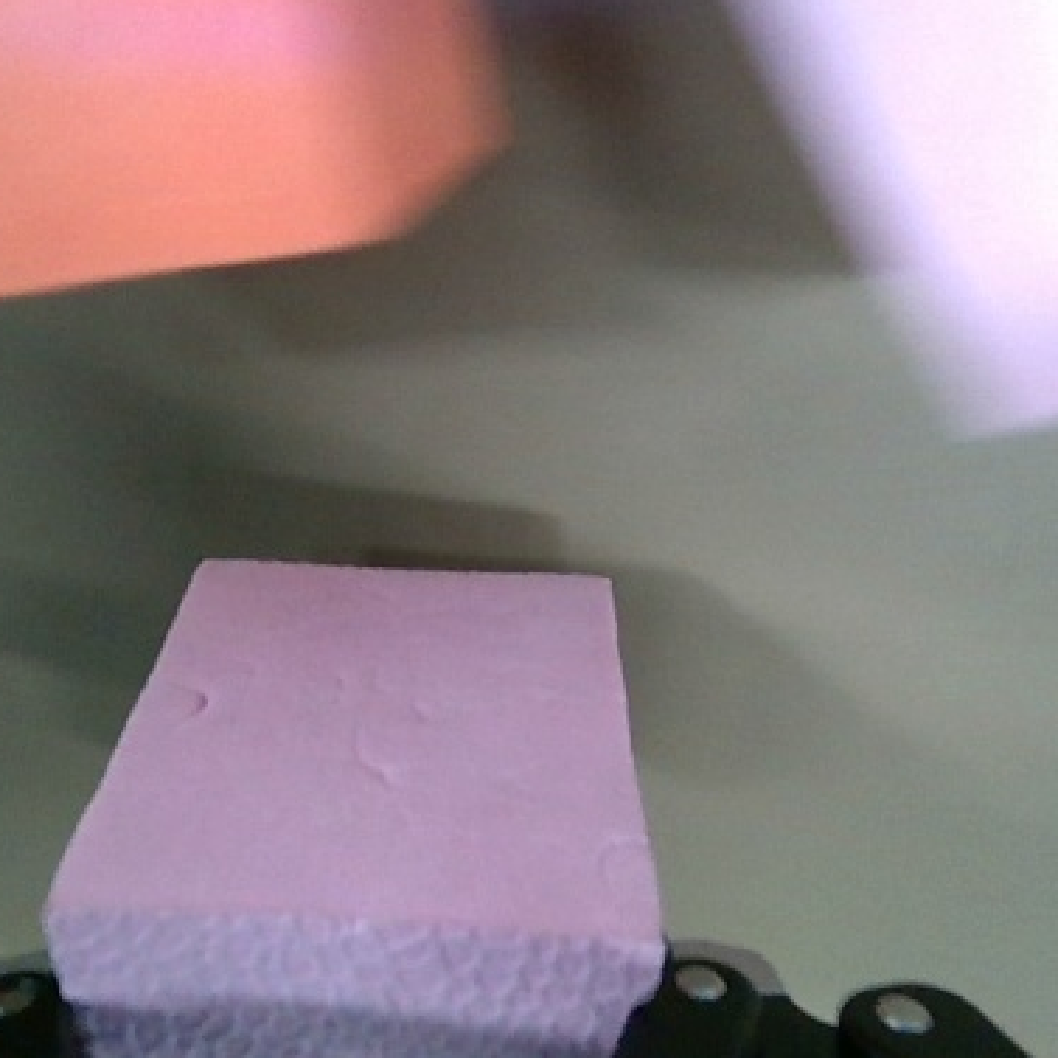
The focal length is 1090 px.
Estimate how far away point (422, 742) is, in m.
0.131
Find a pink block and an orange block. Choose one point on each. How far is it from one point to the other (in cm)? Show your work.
Pink block: pixel (355, 899), depth ≈ 11.1 cm
Orange block: pixel (79, 43), depth ≈ 10.0 cm
Offset in the image plane ≈ 8.7 cm
Depth offset = 11.1 − 10.0 = 1.1 cm
Total distance = √(offset in the image plane² + depth offset²) = √(8.7² + 1.1²) = 8.8 cm
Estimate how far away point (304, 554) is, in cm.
19.1
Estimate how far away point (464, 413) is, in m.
0.173
